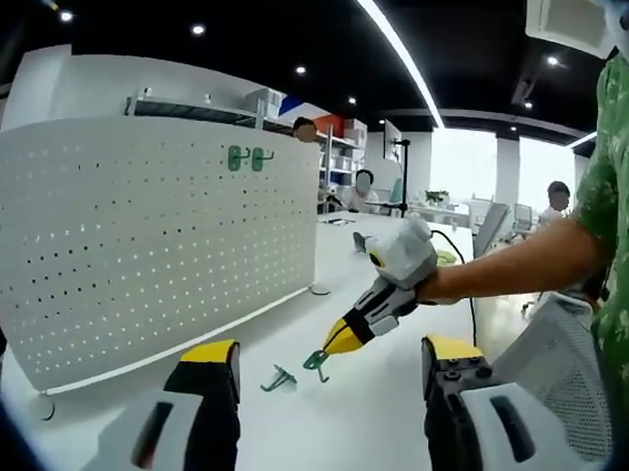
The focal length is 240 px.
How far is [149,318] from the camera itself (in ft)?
0.921

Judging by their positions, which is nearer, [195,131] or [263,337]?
[195,131]

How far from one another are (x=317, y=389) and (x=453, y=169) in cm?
593.6

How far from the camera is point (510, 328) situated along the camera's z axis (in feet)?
4.812

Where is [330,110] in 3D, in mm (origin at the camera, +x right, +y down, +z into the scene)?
(297, -2616, 4404)

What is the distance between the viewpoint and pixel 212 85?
7.934 feet

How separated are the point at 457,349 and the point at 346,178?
15.244 feet

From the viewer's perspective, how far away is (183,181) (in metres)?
0.305

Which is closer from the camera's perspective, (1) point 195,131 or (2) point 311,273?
(1) point 195,131

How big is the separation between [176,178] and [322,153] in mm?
3667

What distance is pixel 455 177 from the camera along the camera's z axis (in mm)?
4812

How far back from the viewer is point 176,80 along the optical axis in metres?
2.002

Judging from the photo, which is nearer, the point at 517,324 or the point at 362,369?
the point at 362,369

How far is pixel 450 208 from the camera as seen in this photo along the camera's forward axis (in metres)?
3.339

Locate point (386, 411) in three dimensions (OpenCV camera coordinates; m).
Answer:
(0.090, 0.232, 0.233)

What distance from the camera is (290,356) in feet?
1.157

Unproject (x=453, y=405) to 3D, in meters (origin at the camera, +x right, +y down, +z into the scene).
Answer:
(0.043, 0.055, 0.051)

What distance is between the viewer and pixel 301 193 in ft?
1.722

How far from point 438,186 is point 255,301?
5737 mm

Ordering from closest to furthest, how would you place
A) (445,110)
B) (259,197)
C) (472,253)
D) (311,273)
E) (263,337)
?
1. (263,337)
2. (259,197)
3. (311,273)
4. (472,253)
5. (445,110)

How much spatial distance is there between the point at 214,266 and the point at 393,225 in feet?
4.592

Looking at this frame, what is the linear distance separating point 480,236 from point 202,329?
121.2cm

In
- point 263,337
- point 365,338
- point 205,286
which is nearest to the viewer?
point 365,338
